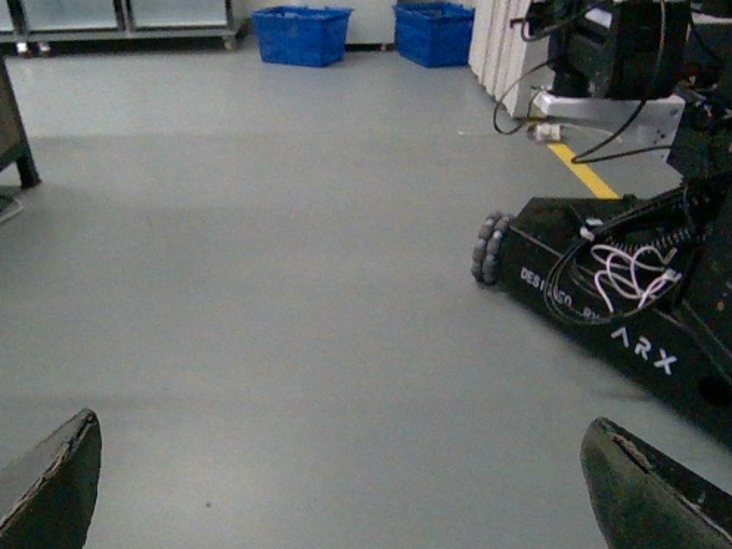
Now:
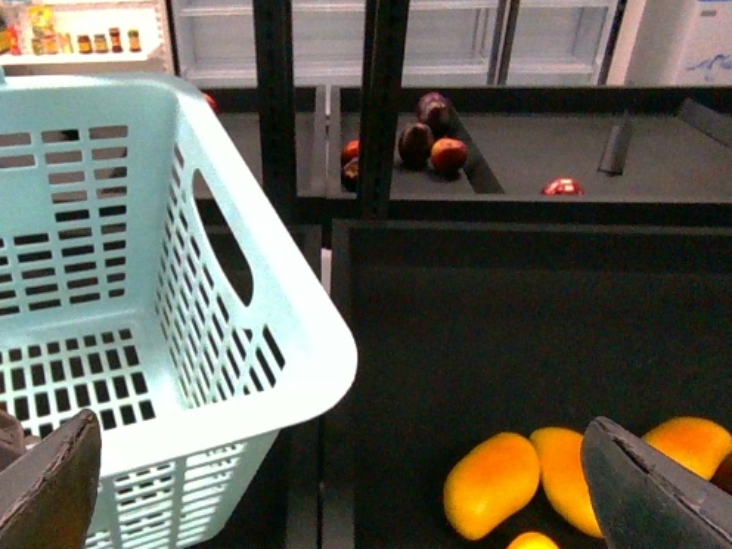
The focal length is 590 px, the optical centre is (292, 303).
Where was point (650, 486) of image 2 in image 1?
on the gripper
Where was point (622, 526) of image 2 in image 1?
on the gripper
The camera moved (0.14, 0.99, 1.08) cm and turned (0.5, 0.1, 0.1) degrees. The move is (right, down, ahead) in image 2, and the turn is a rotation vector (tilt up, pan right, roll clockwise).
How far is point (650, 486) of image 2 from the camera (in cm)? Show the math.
In image 1: it moves with the camera, so can't triangulate
Estimated depth ~ 8.3 cm
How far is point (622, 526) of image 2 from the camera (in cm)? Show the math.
In image 1: it moves with the camera, so can't triangulate
Estimated depth ~ 8.9 cm
